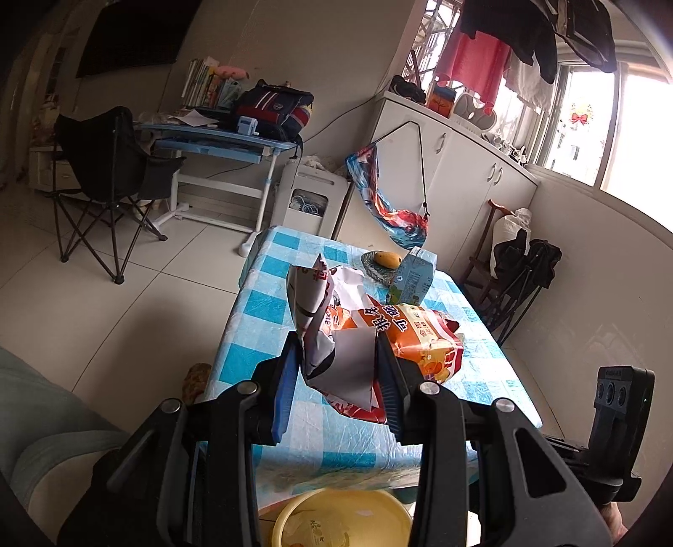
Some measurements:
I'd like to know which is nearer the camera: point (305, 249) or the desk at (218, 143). point (305, 249)
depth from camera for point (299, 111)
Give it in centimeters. 100.9 cm
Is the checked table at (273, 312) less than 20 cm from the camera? no
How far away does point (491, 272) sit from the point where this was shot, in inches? 51.4 in
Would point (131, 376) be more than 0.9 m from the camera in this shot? no
